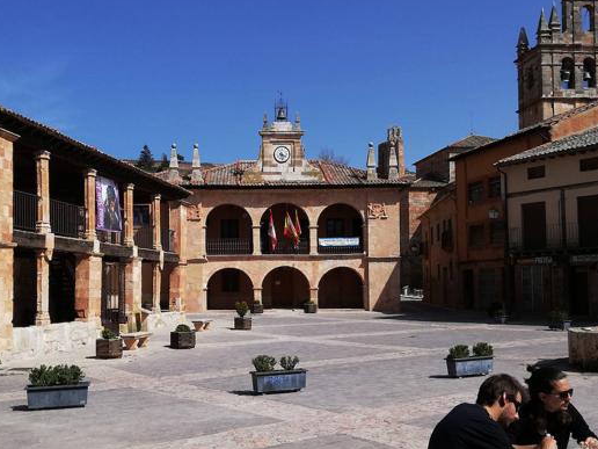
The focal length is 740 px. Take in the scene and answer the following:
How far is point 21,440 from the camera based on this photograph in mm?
10204

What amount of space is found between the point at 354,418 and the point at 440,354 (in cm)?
980

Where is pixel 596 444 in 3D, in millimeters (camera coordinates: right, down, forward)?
(2267, 1679, 5652)

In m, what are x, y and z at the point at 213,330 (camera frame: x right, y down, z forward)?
(-3.71, 4.60, 32.42)

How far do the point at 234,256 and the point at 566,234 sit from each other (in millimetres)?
19850

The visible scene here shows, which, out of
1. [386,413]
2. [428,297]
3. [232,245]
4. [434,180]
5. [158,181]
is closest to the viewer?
[386,413]

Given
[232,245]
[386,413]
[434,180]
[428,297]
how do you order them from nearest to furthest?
[386,413]
[232,245]
[428,297]
[434,180]

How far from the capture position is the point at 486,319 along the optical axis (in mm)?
35579

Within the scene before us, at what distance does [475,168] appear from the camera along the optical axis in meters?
42.9

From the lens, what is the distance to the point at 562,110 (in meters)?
57.3

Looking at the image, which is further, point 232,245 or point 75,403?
point 232,245

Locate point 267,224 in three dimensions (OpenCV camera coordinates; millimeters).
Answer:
(-2067, -1, 48089)

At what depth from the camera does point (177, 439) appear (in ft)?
32.9

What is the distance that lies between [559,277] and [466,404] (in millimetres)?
32303

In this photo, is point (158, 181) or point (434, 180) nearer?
point (158, 181)

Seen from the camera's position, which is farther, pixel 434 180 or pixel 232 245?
pixel 434 180

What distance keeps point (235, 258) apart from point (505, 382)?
4061cm

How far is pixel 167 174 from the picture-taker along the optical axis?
49730 millimetres

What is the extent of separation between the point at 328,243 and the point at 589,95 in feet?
85.0

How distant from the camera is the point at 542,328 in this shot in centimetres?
2949

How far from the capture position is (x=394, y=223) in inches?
1762

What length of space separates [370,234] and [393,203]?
2363 mm

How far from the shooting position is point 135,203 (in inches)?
1474
